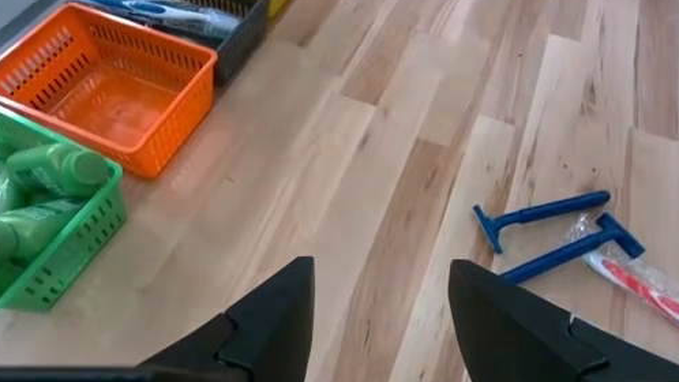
(1) How big is the gap between the gripper tips and the bright green bottle at (63, 169), in centimeters? Roughly is fine. Write numbers in words.
Solution: twenty-five centimetres
(2) How big is the gap between the gripper tips and the orange bin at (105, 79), in centimeters? Roughly is fine. Write numbers in words.
Solution: forty centimetres
